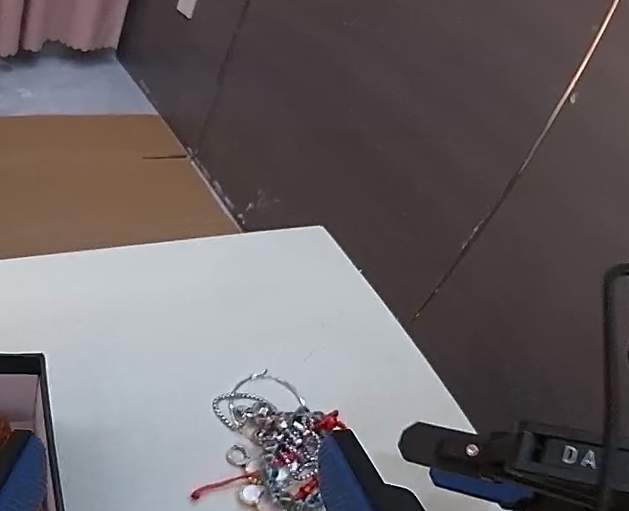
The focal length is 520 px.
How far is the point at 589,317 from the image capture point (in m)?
0.61

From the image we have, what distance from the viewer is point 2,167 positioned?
1012 mm

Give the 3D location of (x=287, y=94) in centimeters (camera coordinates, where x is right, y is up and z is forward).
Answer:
(-4.3, 33.0, 102.8)

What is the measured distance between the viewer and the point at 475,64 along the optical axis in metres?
0.71

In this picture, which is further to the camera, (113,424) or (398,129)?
(398,129)

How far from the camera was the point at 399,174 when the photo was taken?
84.2 cm

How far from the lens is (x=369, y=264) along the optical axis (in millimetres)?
908

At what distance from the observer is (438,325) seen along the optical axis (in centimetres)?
80.6

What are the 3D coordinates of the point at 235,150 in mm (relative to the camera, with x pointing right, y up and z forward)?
(-177, 247, 1183)

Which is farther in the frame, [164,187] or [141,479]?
[164,187]

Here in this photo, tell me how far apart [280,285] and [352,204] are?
21.99 inches

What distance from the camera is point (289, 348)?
34.8cm

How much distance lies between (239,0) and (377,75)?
476 millimetres

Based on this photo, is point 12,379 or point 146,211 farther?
point 146,211

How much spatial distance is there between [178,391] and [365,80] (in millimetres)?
729

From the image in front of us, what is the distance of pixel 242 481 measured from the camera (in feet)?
0.85

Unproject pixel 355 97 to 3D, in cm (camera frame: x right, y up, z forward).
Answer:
(8.3, 28.1, 89.5)

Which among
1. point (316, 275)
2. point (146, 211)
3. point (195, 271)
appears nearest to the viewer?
point (195, 271)

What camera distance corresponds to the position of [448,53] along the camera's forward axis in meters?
0.74

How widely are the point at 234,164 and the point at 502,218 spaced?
26.93 inches

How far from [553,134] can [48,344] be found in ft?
2.12

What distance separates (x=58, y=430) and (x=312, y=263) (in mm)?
249

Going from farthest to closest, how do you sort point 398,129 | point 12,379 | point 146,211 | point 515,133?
point 146,211, point 398,129, point 515,133, point 12,379
